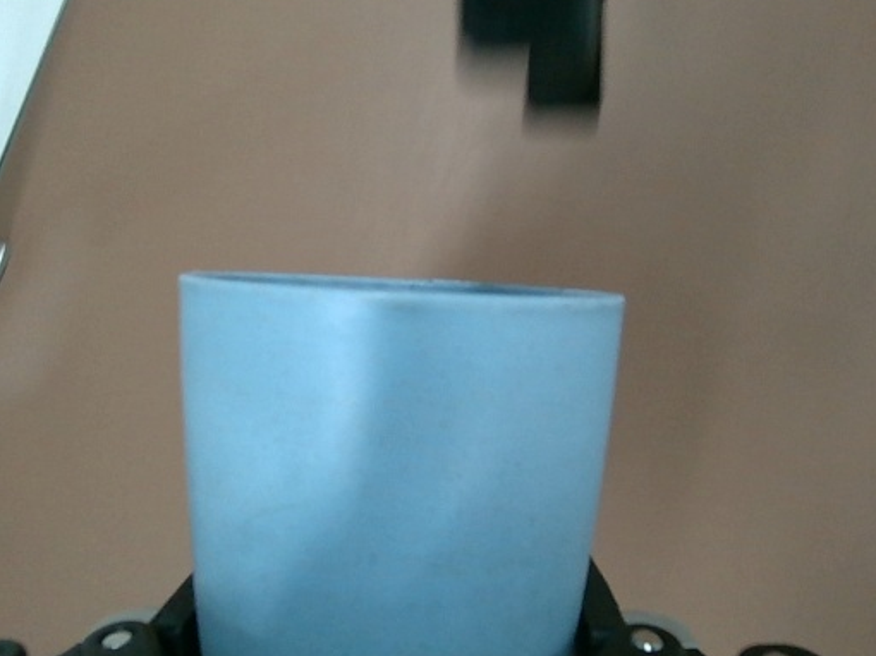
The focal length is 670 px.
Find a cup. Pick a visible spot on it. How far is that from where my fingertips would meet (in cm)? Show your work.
Where the fingertips would meet: pixel (401, 590), depth ≈ 16.4 cm
Cup: pixel (397, 435), depth ≈ 9.1 cm
Ahead = object depth - fingertip depth = 9.1 - 16.4 = -7.3 cm
Right of the fingertips ≈ 0.4 cm
Down from the fingertips ≈ -4.9 cm
Straight-line distance = √(ahead² + right² + down²) = √((-7.3)² + 0.4² + (-4.9)²) = 8.8 cm
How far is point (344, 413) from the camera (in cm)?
9.1
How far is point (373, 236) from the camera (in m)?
0.58
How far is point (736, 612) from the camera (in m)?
0.53
